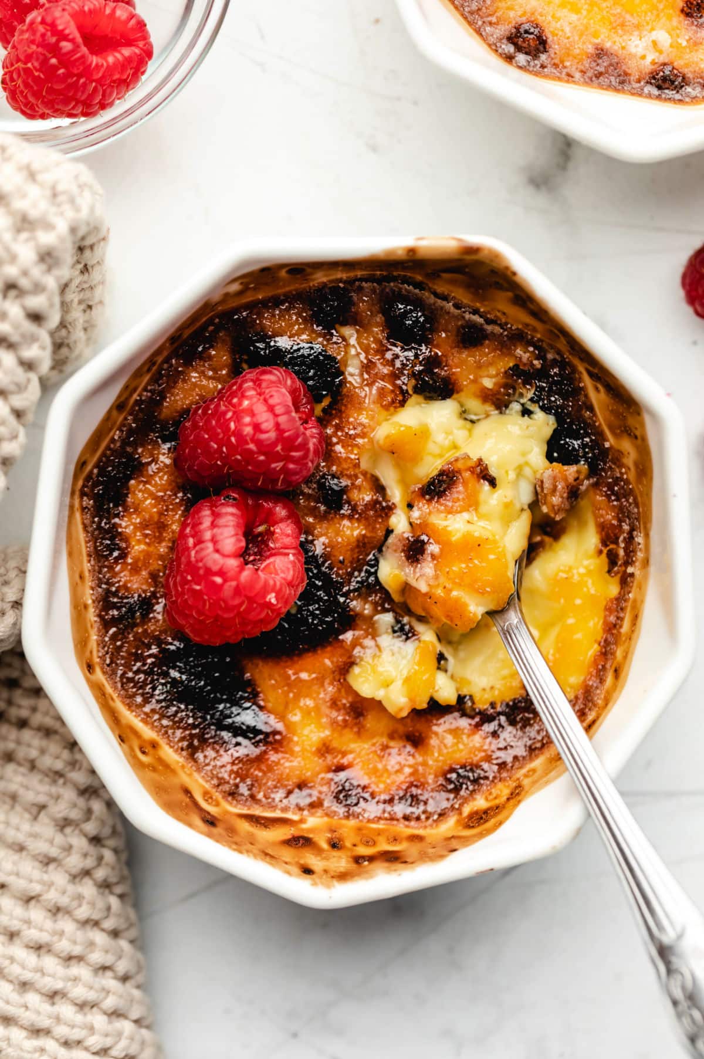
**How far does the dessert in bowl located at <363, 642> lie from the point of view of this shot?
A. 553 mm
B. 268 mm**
B

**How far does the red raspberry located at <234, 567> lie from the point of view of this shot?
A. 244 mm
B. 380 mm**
A

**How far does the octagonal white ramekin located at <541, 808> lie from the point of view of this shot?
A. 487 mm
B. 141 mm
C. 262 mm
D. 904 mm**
C

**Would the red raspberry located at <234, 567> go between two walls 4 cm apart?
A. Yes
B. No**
A

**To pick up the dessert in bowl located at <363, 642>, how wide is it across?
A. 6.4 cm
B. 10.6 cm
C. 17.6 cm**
B

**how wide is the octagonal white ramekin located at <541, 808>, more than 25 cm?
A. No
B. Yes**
A

